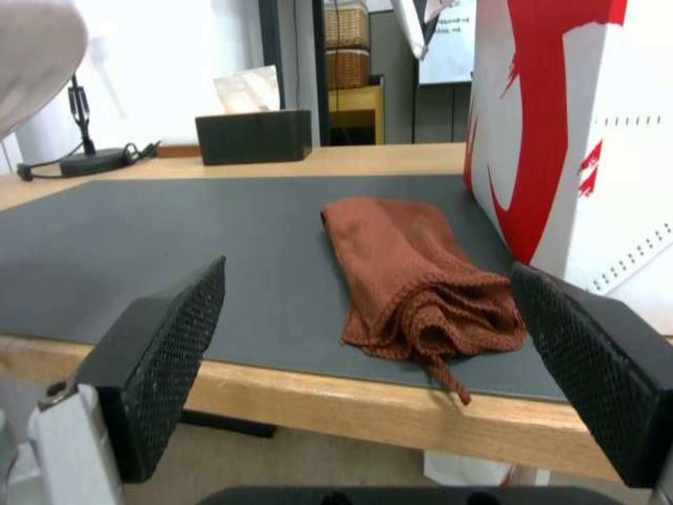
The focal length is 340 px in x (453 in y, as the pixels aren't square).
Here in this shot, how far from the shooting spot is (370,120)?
2.057 m

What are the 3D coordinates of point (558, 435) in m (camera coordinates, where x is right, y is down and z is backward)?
(0.095, 0.058, -0.147)

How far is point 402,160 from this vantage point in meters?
0.661

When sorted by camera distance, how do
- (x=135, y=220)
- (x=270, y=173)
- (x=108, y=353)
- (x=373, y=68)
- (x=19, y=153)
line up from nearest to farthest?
(x=108, y=353) < (x=135, y=220) < (x=270, y=173) < (x=19, y=153) < (x=373, y=68)

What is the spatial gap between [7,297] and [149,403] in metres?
0.347

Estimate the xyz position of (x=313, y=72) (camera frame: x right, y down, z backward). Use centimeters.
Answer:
(-9.2, -50.1, -125.0)

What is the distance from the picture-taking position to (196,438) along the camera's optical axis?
1.182 metres

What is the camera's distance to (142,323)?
0.084m

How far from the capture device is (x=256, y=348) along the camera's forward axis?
8.53 inches

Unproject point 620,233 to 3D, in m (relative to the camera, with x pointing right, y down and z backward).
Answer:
(0.153, -0.009, -0.185)

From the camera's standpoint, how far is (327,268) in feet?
0.989

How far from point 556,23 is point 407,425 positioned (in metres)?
0.193

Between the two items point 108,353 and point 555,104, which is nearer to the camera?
point 108,353

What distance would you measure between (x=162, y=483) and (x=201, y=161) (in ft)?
2.543

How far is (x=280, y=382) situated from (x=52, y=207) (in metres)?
0.590

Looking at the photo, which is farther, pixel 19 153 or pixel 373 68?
pixel 373 68

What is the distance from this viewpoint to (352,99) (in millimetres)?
1979

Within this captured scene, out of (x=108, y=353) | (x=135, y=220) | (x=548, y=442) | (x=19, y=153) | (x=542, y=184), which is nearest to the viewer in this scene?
(x=108, y=353)

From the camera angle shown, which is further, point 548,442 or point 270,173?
point 270,173

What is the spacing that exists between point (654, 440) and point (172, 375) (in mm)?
107

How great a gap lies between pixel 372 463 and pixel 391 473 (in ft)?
0.203

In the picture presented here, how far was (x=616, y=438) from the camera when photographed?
0.256 feet

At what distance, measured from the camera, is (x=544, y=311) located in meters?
0.103
